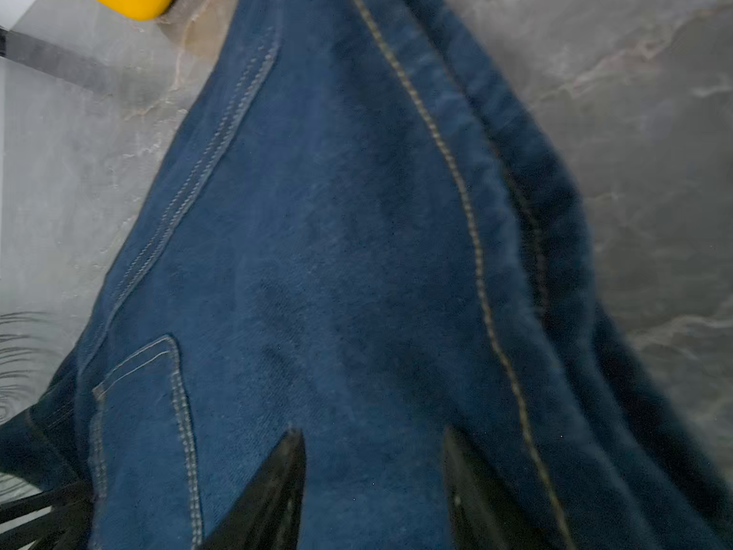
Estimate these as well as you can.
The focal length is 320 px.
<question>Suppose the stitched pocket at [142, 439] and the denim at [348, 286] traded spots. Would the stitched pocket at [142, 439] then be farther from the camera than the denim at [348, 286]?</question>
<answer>no</answer>
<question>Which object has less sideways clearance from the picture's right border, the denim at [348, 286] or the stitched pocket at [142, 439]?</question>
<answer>the denim</answer>
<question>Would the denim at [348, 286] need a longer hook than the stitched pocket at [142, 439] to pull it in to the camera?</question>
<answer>no</answer>
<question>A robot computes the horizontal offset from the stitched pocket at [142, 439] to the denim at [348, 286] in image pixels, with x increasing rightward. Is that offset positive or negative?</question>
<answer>positive</answer>
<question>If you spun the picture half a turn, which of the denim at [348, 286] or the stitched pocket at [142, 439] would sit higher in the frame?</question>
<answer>the stitched pocket</answer>
